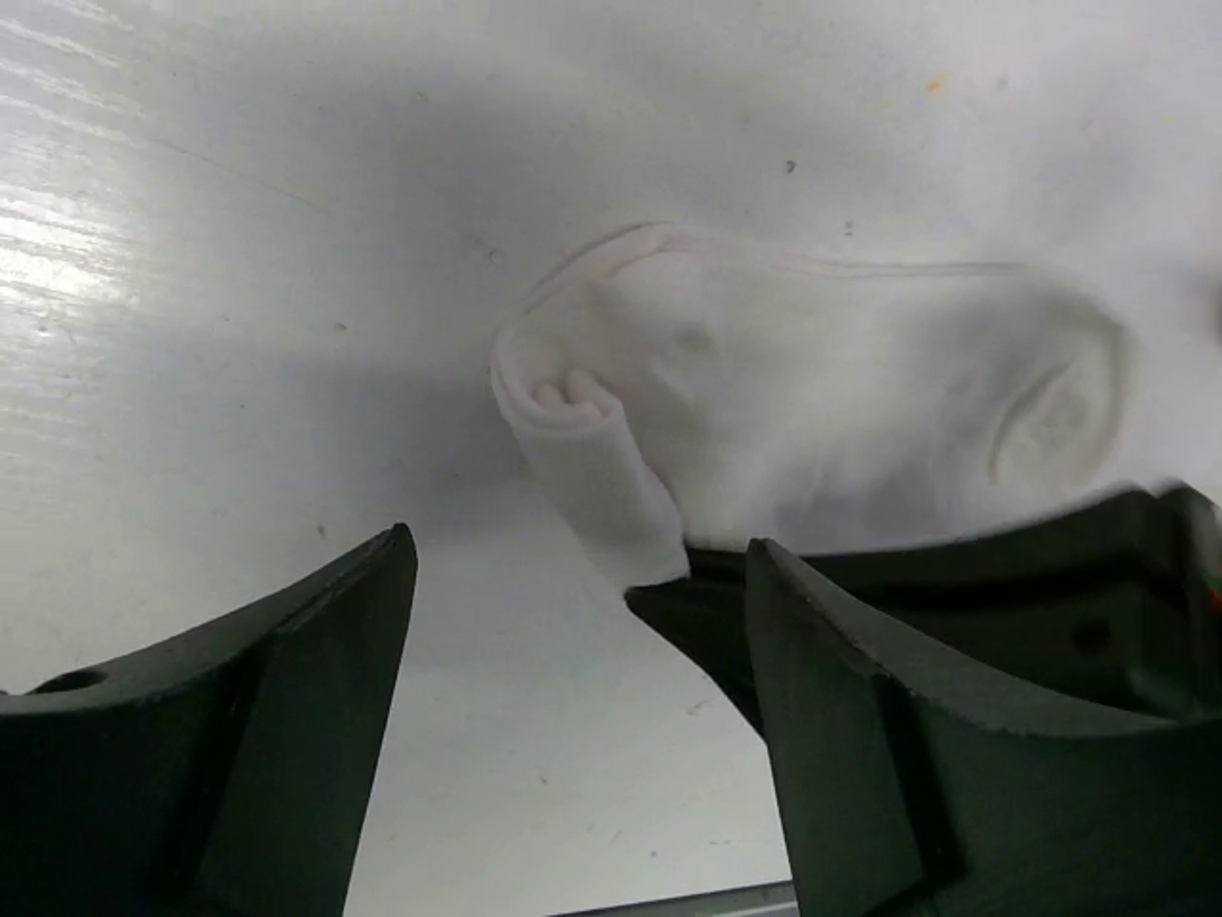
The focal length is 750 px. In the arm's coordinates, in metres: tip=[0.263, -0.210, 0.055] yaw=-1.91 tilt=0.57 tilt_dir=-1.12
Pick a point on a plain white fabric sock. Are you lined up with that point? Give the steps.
Plain white fabric sock: at (711, 390)
Where the gripper would land: (510, 454)
Offset right in the image ≈ 0.056 m
Offset up in the image ≈ 0.009 m
Image right, in the arm's axes = (cos(yaw), sin(yaw)) = (cos(-1.91), sin(-1.91)) = (-0.333, -0.943)
Image up, in the arm's axes = (-sin(yaw), cos(yaw)) = (0.943, -0.333)
Move = offset right * image right + offset up * image up = 0.056 * (-0.333, -0.943) + 0.009 * (0.943, -0.333) = (-0.010, -0.056) m
Goal = tip + move = (0.263, -0.210) + (-0.010, -0.056) = (0.253, -0.266) m
Distance to move = sqrt((-0.010)^2 + (-0.056)^2) = 0.057 m
Lined up (within 0.02 m)? 0.057 >= 0.02, so no
